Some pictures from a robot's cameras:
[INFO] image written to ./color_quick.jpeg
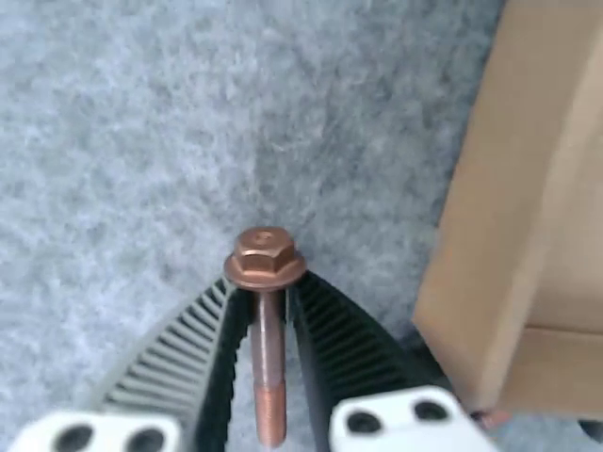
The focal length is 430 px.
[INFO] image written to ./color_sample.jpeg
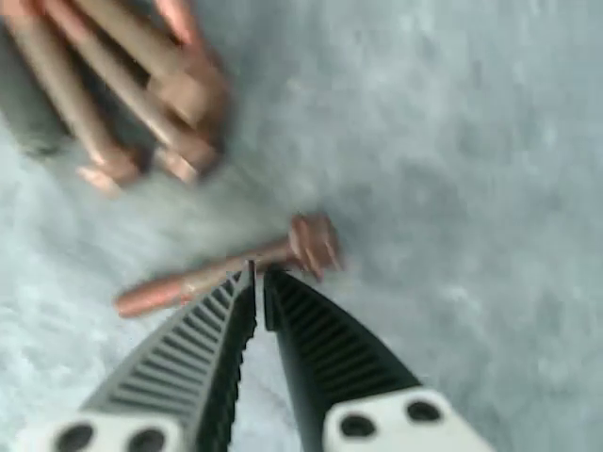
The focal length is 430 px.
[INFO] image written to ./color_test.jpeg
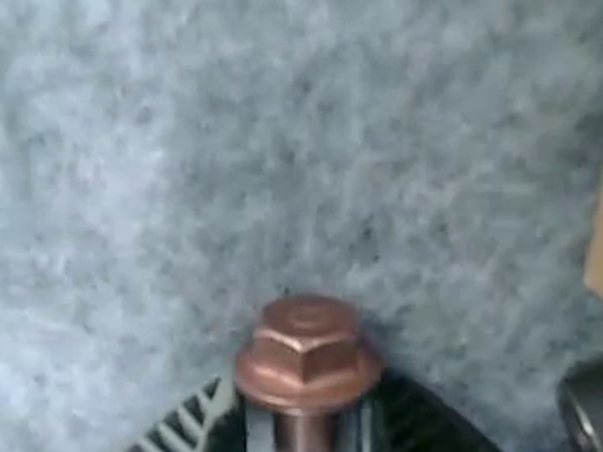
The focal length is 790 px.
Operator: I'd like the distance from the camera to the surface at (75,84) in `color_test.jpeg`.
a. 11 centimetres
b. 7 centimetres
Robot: a. 11 centimetres
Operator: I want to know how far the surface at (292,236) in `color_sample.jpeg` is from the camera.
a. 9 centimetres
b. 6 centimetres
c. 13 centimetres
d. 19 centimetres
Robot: c. 13 centimetres
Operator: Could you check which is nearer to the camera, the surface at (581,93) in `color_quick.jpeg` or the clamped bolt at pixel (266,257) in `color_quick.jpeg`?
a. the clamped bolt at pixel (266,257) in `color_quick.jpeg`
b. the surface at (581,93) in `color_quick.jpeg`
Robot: b. the surface at (581,93) in `color_quick.jpeg`
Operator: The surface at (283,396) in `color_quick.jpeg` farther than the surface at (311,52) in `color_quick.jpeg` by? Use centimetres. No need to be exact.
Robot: 2 centimetres
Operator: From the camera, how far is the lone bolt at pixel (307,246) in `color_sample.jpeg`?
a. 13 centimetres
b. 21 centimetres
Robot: a. 13 centimetres
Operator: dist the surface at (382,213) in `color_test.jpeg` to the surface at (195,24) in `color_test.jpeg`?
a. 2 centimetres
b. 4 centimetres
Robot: b. 4 centimetres
